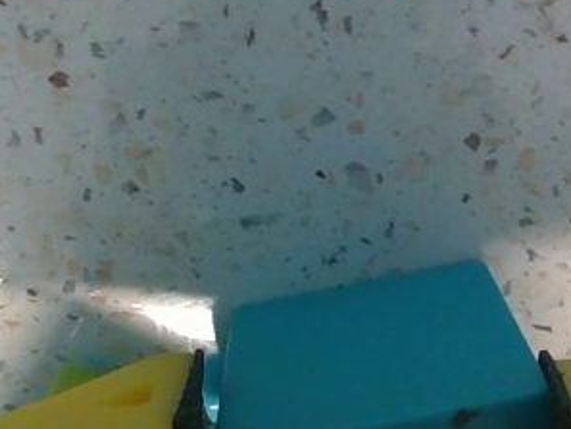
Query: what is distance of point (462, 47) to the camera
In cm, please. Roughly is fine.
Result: Approx. 10 cm
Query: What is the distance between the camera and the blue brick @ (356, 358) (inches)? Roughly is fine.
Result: Approx. 4 in
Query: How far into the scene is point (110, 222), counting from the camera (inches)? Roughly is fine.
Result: Approx. 4 in
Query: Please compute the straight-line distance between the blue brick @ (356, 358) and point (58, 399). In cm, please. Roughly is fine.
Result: Approx. 3 cm
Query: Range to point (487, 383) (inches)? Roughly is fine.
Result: Approx. 3 in
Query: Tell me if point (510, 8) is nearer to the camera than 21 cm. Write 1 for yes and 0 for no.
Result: 1
